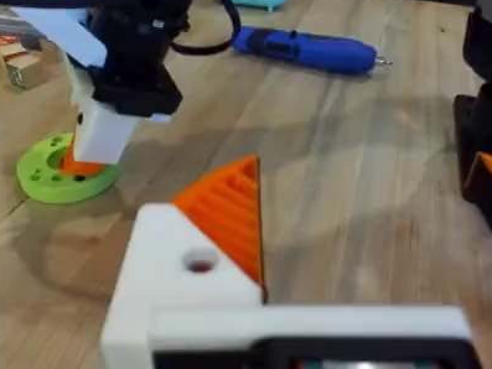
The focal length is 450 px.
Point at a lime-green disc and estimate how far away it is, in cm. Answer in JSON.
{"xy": [50, 187], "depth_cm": 38.7}
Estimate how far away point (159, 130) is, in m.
0.495
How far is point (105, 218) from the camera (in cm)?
38.8
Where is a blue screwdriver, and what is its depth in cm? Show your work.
Position in the image: (340, 55)
Edges: (235, 41), (389, 63)
Apparent size = √((389 - 235)² + (63 - 41)²) = 156 px
Physical size ≈ 22.4 cm
Distance = focal length · physical size / apparent size = 450 · 22.4 / 156 = 64.6 cm
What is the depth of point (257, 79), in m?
0.598
